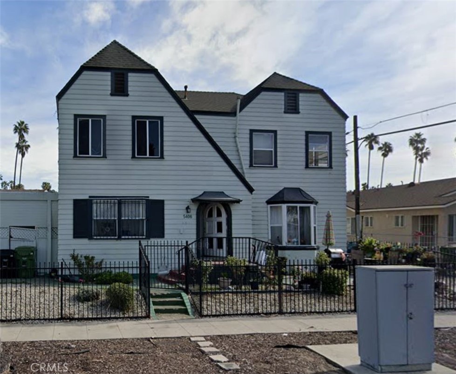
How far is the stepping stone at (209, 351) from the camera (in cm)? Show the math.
Opposite edges: (201, 350), (219, 350)
True span ≈ 30.5 cm
Apparent span = 219 - 201 = 18 px
Focal length ≈ 530 px
Depth = focal length × true span / apparent span = 530 × 30.5 / 18 = 898.1 cm
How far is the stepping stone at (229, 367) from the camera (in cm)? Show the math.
Opposite edges: (219, 366), (239, 365)
True span ≈ 28.9 cm
Apparent span = √((239 - 219)² + (366 - 365)²) = 20 px
Depth = focal length × true span / apparent span = 530 × 28.9 / 20 = 765.9 cm
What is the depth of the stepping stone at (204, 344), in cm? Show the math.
Opposite edges: (197, 344), (212, 343)
True span ≈ 27.0 cm
Apparent span = √((212 - 197)² + (344 - 343)²) = 15 px
Depth = focal length × true span / apparent span = 530 × 27.0 / 15 = 954.0 cm
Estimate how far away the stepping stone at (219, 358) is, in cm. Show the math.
Opposite edges: (208, 357), (227, 358)
True span ≈ 29.5 cm
Apparent span = √((227 - 208)² + (358 - 357)²) = 19 px
Depth = focal length × true span / apparent span = 530 × 29.5 / 19 = 822.9 cm
